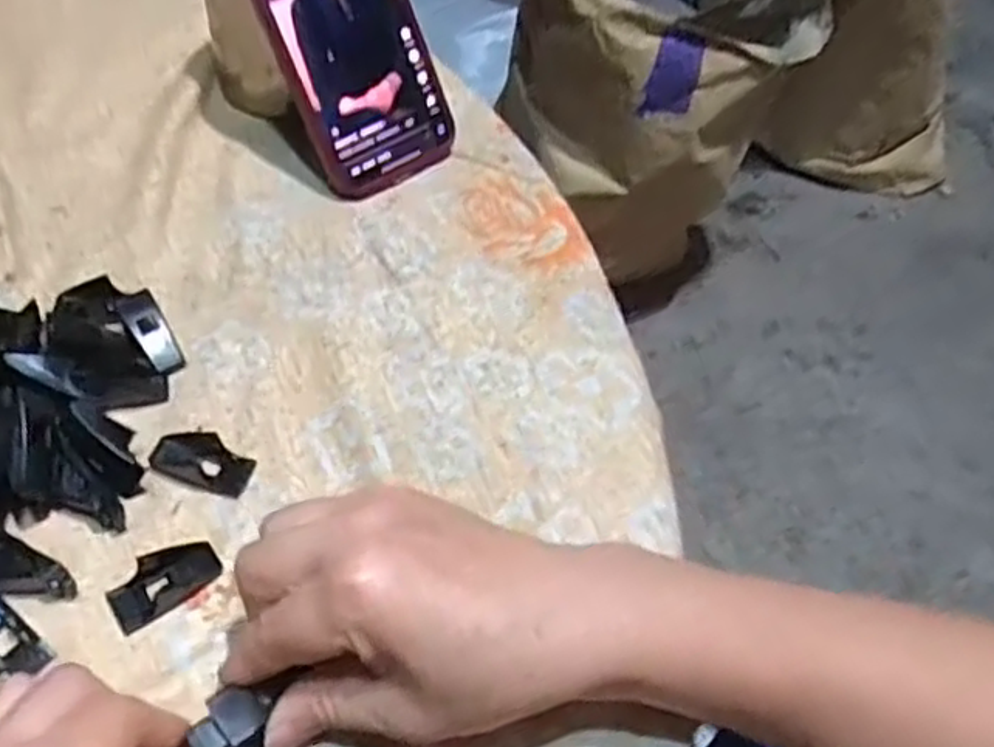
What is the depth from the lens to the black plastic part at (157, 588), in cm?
34.6
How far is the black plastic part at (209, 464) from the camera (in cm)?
37.5
